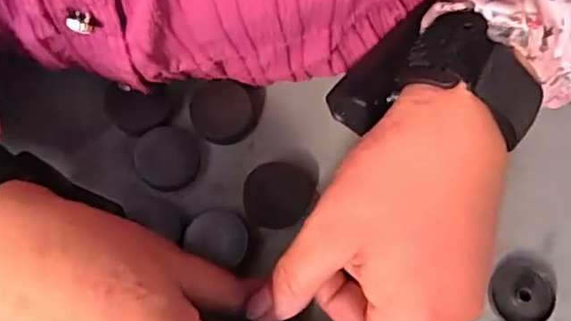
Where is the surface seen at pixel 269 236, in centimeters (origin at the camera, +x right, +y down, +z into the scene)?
(-0.8, 4.0, 31.9)

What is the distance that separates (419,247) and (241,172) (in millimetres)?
123

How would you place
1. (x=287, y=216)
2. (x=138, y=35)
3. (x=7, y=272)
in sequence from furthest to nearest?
1. (x=287, y=216)
2. (x=138, y=35)
3. (x=7, y=272)

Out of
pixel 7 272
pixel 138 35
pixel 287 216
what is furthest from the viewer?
pixel 287 216

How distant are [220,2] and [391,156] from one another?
0.292 ft

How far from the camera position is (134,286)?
21.8cm

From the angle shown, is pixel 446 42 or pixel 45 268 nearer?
pixel 45 268

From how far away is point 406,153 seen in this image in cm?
23.6

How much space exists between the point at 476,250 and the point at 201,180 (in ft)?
0.492

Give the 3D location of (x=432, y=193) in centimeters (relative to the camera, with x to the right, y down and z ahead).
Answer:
(5.9, 1.3, 23.8)

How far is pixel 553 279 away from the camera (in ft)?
1.026

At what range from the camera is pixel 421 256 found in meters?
0.237

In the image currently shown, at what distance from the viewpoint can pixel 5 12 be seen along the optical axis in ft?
0.788

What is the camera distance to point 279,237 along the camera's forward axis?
0.321 meters

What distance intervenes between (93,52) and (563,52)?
0.644 ft

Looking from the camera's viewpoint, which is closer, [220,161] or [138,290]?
[138,290]

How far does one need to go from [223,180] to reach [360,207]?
110mm

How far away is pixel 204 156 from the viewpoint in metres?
0.328

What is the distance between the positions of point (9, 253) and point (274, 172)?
138 millimetres

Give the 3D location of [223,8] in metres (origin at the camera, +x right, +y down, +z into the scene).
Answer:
(-0.023, -0.057, 0.223)

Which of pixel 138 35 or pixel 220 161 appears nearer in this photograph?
pixel 138 35

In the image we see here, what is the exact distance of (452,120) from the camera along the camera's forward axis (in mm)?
237

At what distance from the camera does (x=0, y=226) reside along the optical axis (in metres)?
0.216
